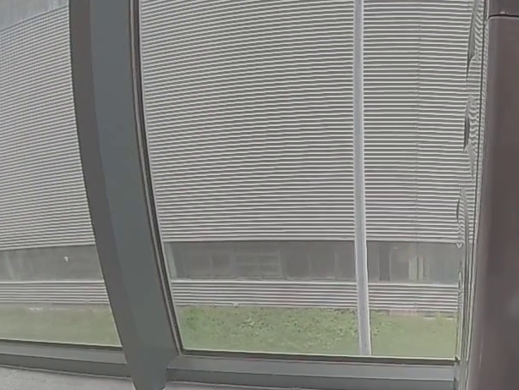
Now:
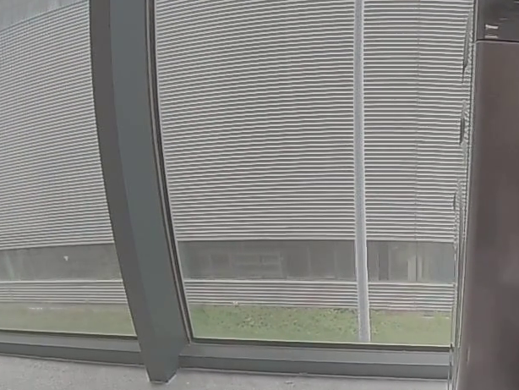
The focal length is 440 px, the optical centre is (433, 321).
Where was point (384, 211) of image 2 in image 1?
[384, 211]
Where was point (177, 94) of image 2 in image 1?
[175, 94]
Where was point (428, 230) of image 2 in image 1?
[429, 230]
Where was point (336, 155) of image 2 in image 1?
[336, 154]
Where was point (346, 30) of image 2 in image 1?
[345, 26]
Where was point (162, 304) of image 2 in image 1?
[148, 314]
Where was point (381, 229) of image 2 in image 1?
[382, 229]
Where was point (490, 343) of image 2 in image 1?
[502, 389]
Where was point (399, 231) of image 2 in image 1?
[400, 231]
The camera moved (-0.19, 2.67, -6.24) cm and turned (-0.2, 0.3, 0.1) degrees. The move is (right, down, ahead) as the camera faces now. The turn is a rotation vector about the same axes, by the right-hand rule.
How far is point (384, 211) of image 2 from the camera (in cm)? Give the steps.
In image 1: (384, 211)
Lens distortion: small
Corrected for the turn = (384, 211) rotated by (0.2, -0.3, -0.1) degrees = (381, 209)
Disparity in x = 381 - 384 = -3 px, too small to triangulate
Depth ~ 107.1 cm
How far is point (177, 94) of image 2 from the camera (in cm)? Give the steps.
In image 1: (175, 94)
Lens distortion: too large to triangulate
Depth ~ 93.7 cm
